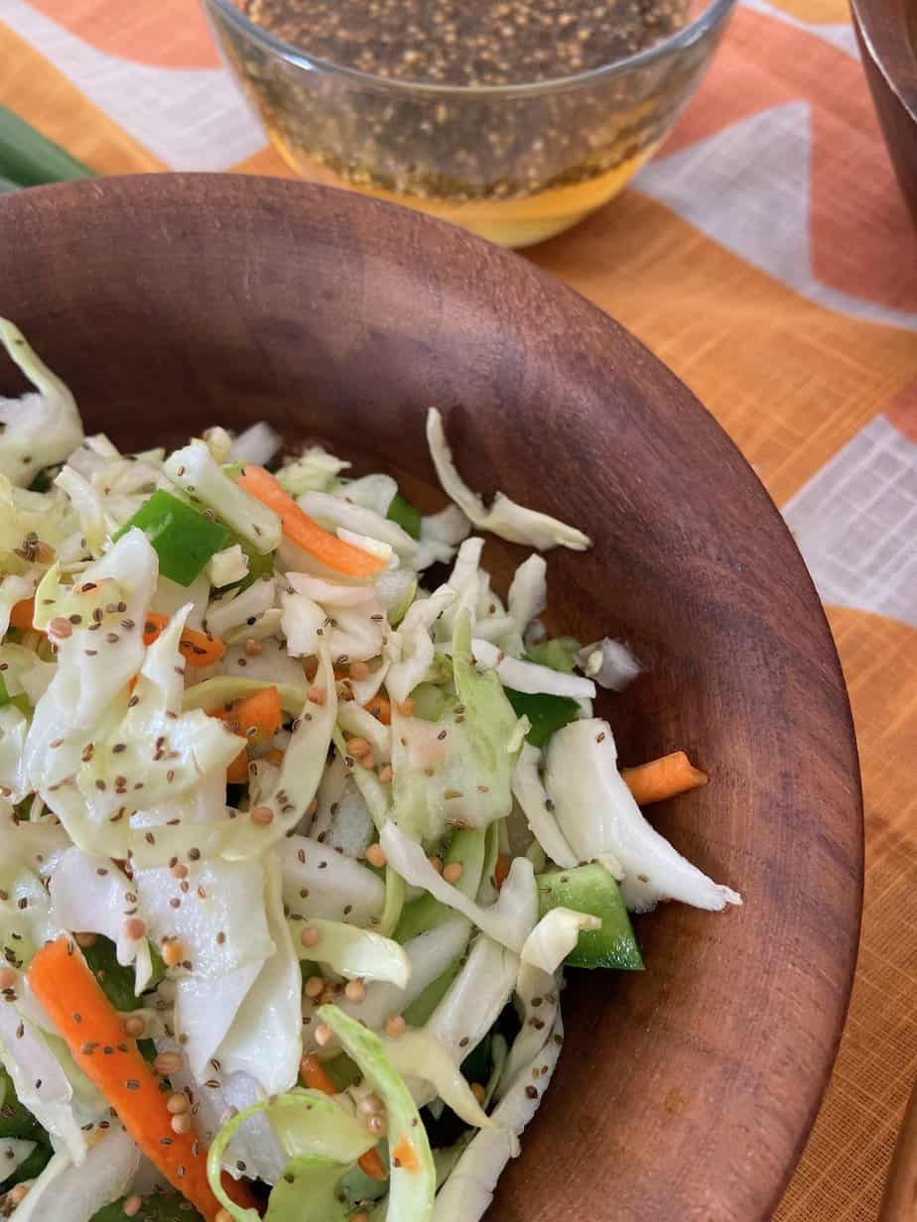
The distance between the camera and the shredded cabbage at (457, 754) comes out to 36.0cm.
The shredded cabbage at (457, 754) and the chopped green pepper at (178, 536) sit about 6.7cm from each other.
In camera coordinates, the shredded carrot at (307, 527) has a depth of 38.4cm.
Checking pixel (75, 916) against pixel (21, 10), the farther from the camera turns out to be pixel (21, 10).
